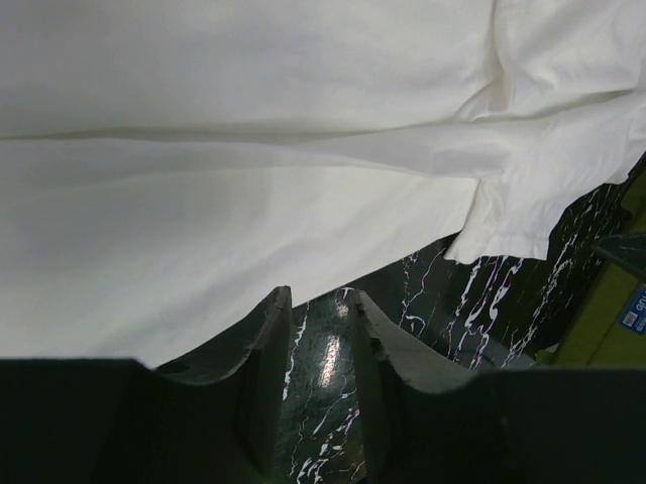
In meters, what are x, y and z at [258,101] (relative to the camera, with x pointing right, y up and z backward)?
(-0.025, 0.055, -0.150)

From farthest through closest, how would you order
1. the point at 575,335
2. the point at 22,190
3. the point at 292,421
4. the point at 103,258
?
the point at 575,335 > the point at 292,421 > the point at 103,258 > the point at 22,190

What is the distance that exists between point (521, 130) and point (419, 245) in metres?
0.105

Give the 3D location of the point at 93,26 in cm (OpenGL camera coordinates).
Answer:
(-6.5, 6.2, -11.0)

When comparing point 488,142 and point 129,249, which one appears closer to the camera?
point 129,249

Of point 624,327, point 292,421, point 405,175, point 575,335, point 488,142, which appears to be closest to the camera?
point 405,175

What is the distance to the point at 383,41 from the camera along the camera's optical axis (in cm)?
17.0

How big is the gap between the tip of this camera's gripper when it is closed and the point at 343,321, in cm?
11.8

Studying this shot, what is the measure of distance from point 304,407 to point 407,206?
0.163m

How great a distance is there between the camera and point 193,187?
15.2cm

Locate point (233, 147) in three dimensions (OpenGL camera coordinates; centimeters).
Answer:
(-3.5, 3.8, -15.1)

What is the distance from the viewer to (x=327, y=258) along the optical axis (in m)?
0.213

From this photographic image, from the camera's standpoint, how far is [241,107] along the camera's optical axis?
14.7 centimetres

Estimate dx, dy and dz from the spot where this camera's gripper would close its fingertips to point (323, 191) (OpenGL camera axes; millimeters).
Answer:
(1, 46, -40)

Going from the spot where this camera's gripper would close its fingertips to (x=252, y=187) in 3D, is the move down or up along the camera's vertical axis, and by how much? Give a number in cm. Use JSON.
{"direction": "up", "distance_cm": 4.4}

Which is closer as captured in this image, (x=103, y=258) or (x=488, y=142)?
(x=103, y=258)

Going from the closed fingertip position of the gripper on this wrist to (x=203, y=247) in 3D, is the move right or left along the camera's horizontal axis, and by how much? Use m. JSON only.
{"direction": "left", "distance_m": 0.049}

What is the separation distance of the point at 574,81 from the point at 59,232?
321 mm

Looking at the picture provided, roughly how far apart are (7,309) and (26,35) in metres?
0.086

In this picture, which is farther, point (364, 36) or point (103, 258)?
point (364, 36)

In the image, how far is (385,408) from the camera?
0.065 meters

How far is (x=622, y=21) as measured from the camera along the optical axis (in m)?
0.274

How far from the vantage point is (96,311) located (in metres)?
0.149

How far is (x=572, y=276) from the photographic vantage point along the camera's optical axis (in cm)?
53.1

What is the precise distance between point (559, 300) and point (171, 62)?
583 millimetres

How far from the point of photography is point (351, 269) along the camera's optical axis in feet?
0.756

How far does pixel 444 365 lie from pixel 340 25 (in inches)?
5.35
